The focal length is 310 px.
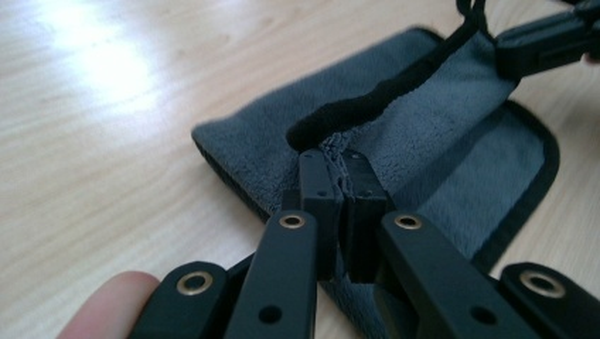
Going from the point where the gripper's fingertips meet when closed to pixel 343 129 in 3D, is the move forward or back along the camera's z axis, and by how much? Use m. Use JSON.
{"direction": "forward", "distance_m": 0.021}

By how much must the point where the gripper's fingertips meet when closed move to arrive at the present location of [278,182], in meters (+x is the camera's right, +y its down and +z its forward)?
(-0.019, 0.004, 0.023)

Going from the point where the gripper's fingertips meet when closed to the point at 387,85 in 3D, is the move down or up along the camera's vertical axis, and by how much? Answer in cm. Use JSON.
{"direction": "up", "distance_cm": 4.7}

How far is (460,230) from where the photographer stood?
161mm

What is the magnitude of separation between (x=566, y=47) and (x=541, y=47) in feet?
0.039

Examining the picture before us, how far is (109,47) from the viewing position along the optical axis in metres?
0.227

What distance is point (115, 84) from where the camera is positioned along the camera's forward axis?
205 millimetres

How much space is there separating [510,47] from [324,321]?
0.181 metres

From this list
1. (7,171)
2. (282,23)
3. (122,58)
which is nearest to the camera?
(7,171)

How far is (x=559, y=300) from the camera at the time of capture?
5.2cm

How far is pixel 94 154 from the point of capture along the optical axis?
0.557 feet

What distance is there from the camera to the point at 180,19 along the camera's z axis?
0.260m

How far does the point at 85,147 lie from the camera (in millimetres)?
172

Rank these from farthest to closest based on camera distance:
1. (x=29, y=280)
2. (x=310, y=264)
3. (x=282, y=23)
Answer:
(x=282, y=23)
(x=29, y=280)
(x=310, y=264)

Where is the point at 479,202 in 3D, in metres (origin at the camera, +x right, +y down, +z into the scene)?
(0.101, 0.019, 0.173)

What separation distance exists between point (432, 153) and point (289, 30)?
176mm

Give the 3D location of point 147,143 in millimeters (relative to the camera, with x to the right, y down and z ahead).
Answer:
(-89, -15, 178)

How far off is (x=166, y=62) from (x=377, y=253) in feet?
0.692

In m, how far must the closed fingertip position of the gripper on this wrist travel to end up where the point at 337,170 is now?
0.012

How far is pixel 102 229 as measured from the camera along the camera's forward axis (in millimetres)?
145

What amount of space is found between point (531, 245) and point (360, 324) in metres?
0.117

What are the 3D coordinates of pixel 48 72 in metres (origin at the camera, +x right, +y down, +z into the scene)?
(-0.169, -0.065, 0.205)

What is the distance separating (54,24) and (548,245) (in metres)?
0.368

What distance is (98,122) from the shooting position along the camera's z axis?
184mm

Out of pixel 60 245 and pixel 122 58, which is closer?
pixel 60 245

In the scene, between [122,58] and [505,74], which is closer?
[505,74]

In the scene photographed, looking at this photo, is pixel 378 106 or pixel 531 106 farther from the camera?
pixel 531 106
